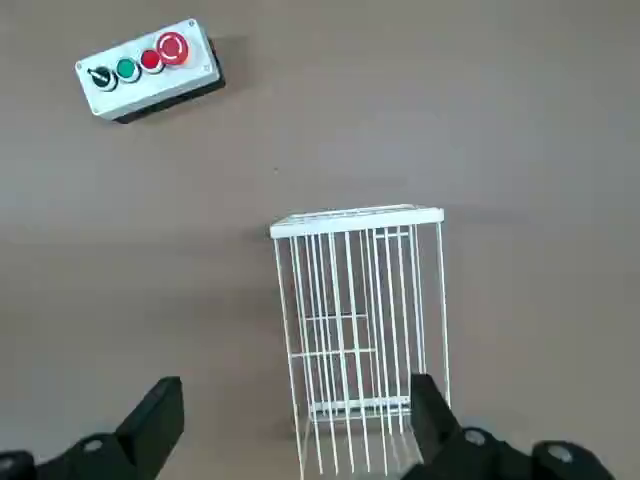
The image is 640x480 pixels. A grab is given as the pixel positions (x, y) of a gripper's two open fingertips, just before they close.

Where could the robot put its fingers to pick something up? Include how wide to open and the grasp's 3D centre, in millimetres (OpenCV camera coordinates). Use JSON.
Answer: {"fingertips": [[353, 204], [356, 237]], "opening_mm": 36, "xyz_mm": [37, -23, 417]}

